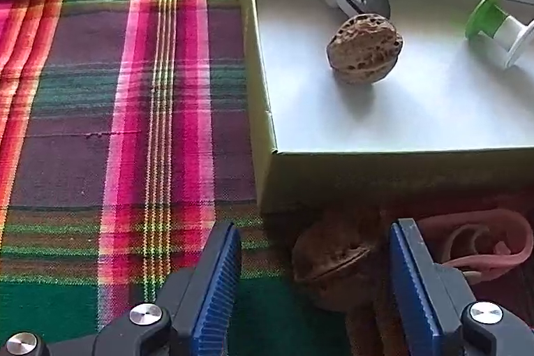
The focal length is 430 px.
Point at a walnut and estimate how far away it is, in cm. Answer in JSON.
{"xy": [365, 48], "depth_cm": 16.7}
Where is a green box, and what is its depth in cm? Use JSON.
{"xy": [454, 121], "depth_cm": 18.4}
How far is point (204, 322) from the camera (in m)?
0.077
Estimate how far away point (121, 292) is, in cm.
11.5
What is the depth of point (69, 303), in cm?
10.8
